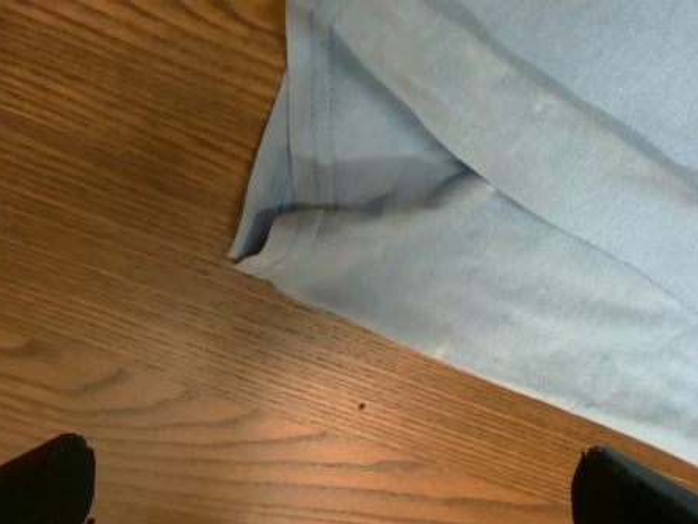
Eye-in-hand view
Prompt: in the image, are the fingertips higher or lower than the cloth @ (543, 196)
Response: lower

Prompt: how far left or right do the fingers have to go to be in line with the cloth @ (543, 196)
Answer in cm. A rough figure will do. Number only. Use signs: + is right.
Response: 8

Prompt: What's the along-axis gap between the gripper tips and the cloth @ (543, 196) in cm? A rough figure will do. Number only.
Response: 11

